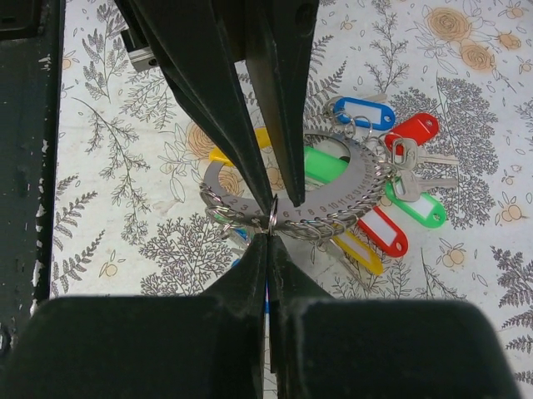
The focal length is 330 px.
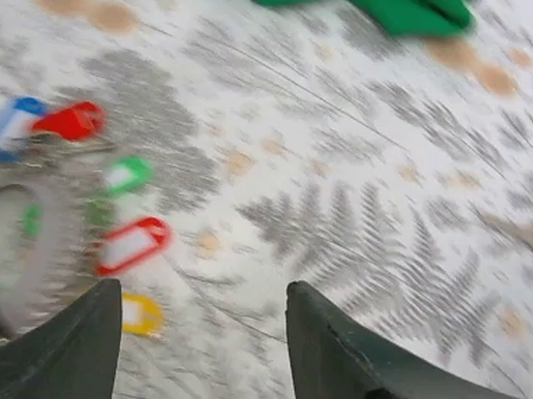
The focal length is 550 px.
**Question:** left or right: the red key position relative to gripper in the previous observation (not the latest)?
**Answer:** Right

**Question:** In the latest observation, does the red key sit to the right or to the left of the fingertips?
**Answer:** Left

